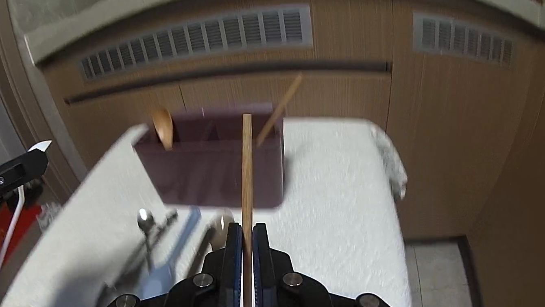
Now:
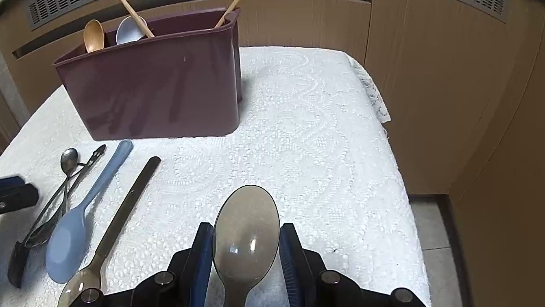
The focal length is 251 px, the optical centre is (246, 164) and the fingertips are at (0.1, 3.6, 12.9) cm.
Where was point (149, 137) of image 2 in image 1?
[212, 205]
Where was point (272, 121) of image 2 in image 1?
[308, 198]
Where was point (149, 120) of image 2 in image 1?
[211, 190]
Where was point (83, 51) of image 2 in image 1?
[155, 137]
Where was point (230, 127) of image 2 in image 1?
[277, 203]
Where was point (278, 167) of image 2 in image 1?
[312, 238]
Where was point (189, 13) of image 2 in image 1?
[241, 109]
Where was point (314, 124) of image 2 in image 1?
[339, 200]
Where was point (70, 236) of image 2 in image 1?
[161, 285]
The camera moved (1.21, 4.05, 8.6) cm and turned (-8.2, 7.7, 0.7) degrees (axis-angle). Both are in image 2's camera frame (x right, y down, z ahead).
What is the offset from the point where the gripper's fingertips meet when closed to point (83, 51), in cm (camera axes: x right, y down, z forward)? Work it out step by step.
Match in image 1: (155, 137)
Lens distortion: too large to triangulate
Depth by eye ≈ 22.2 cm
Right of the camera ≈ -18.8 cm
Down from the camera ≈ -13.0 cm
Offset = (right, down, depth) − fingertips = (-18.8, -13.0, 22.2) − (0.1, 3.6, 12.9) = (-18.9, -16.6, 9.3) cm
Between the fingers? no
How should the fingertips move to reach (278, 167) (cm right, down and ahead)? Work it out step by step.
Match in image 1: (312, 238)
Lens distortion: too large to triangulate
Depth by eye ≈ 20.7 cm
Right of the camera = (x − centre x) × depth / focal length = (278 − 246) × 20.7 / 251 = 2.6 cm
Down from the camera = (y − centre y) × depth / focal length = (167 − 164) × 20.7 / 251 = 0.2 cm
Offset = (right, down, depth) − fingertips = (2.6, 0.2, 20.7) − (0.1, 3.6, 12.9) = (2.5, -3.4, 7.8) cm
Between the fingers? no
